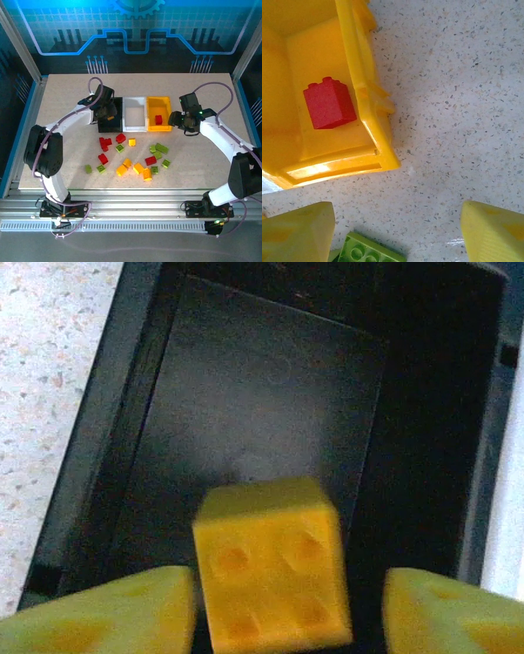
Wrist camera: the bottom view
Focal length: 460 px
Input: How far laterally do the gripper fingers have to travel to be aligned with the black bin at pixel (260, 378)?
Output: Left: 13 millimeters.
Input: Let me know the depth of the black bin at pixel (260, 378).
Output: 200 millimeters.
